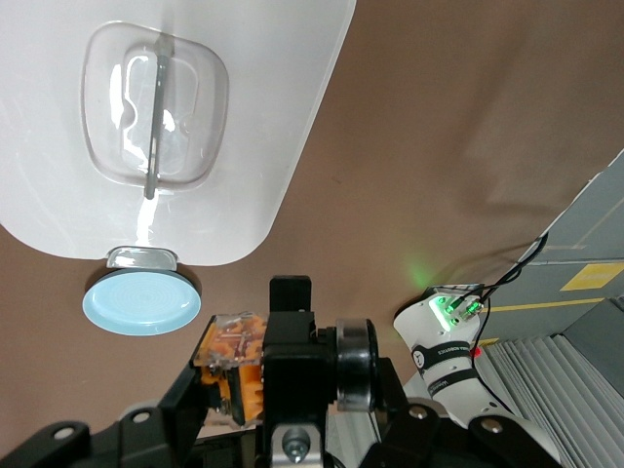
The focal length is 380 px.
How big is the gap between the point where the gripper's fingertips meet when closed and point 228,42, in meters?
0.216

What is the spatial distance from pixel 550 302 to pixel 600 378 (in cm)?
81.4

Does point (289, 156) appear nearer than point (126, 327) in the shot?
Yes

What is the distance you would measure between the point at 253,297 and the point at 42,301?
1.130 ft

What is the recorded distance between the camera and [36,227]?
321 millimetres

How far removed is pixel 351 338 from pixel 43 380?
0.879 metres

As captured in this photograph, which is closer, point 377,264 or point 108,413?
point 377,264

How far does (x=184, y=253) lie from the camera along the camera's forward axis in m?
0.383

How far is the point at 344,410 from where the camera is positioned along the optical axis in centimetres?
13.7

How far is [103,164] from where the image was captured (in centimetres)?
29.7

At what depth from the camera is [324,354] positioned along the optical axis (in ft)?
0.425

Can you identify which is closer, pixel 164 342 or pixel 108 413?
pixel 164 342

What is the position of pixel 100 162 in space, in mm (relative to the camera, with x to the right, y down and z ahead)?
(-168, -58, 295)

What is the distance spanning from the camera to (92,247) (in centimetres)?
35.0

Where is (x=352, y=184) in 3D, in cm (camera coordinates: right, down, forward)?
(5.9, -7.8, 57.7)

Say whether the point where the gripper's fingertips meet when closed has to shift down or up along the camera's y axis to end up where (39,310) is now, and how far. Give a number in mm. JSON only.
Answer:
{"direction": "down", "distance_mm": 63}

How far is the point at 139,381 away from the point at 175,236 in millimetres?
652

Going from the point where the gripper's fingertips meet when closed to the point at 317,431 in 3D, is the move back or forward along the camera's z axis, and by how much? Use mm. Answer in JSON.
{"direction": "back", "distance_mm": 39}

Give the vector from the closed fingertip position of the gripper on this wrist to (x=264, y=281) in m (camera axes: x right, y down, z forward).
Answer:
(-0.080, 0.025, 0.534)

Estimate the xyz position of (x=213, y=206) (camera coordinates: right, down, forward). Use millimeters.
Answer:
(-94, -27, 350)

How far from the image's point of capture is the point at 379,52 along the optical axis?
439mm

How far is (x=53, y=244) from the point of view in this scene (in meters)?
0.337

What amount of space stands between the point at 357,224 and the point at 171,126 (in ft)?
1.338

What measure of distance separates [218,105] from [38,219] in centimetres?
18.5

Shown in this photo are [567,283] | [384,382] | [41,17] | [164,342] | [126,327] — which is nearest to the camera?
[384,382]

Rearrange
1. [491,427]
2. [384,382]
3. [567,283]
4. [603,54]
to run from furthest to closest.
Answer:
[567,283]
[603,54]
[384,382]
[491,427]

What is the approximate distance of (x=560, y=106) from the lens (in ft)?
1.844
